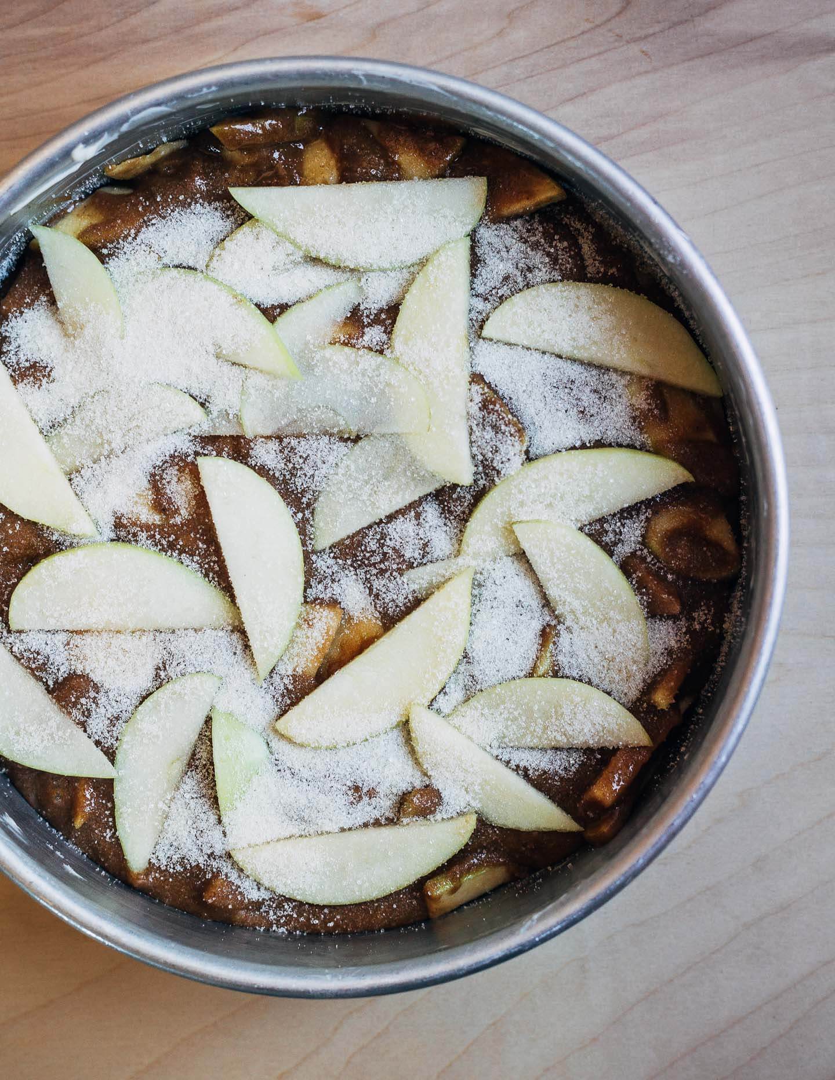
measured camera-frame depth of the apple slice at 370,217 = 0.357 m.
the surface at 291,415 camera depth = 0.361 m.
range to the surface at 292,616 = 0.360 m.
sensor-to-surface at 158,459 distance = 0.363 m.
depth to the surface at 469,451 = 0.359 m.
